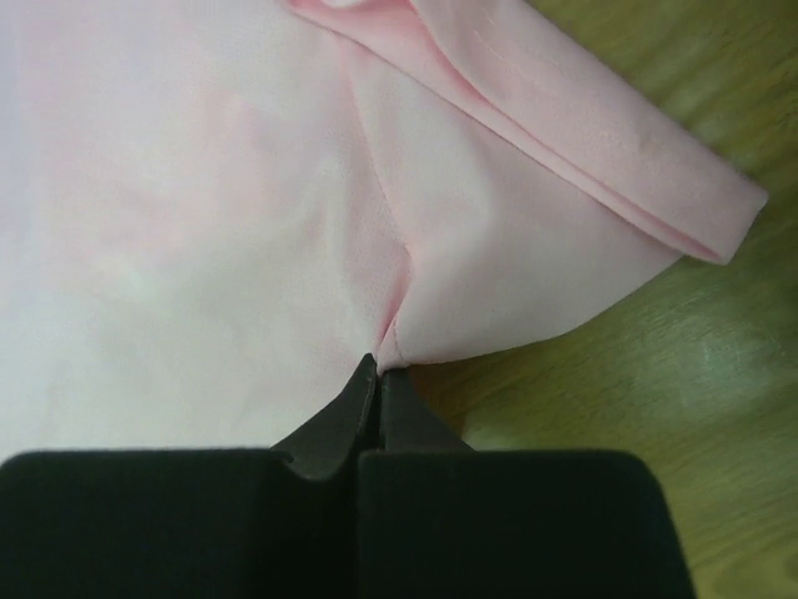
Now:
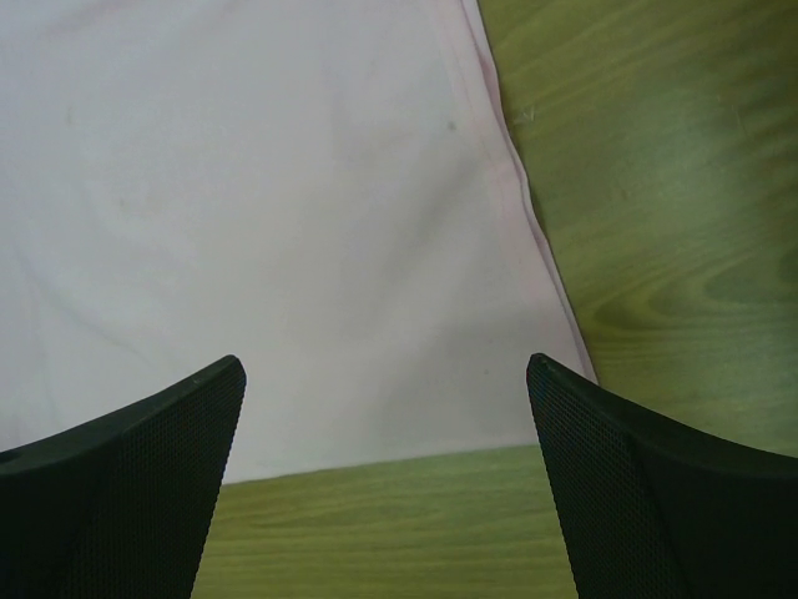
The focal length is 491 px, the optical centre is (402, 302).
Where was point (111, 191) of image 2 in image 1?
out of view
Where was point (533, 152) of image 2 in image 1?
[523, 400]
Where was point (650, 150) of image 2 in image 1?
[679, 394]
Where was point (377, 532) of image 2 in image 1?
out of view
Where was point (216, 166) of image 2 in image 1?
[111, 418]
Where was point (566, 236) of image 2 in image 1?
hidden
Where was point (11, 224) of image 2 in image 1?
out of view
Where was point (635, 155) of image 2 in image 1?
[660, 401]
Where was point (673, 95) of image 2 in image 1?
[696, 325]
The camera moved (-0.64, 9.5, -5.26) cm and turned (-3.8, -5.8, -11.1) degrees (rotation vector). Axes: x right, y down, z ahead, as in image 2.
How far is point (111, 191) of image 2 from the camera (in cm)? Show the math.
Match in image 1: out of view, so can't triangulate
Estimated depth ≈ 33.8 cm
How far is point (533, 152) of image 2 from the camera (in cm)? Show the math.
Match in image 1: (523, 400)
Lens distortion: small
With the camera's turn undone = (523, 400) rotated by (3.8, 5.8, 11.1) degrees = (556, 396)
Shift in y = 396 - 152 = 244 px
Pixels from centre = 396 - 302 = 94 px
Depth = (focal length * move down - pixels from centre * move ahead) / shift = (491 * 9.5 - 94 * (-5.26)) / 244 = (4664.5 - (-494.44)) / 244 = 5158.94 / 244 = 21.1 cm
